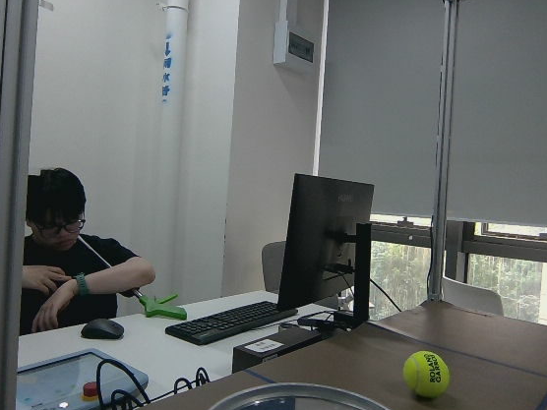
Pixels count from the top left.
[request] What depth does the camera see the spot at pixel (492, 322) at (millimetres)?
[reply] The spot at pixel (492, 322) sits about 1176 millimetres away.
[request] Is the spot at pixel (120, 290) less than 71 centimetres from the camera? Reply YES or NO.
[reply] NO
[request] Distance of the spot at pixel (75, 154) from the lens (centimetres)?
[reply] I'd estimate 245.3 centimetres.
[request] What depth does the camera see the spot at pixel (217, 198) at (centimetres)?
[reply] Depth: 251.1 centimetres.
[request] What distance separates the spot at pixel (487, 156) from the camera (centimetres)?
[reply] It's about 250.7 centimetres away.
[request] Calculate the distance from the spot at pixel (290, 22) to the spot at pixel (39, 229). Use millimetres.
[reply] Approximately 1952 millimetres.
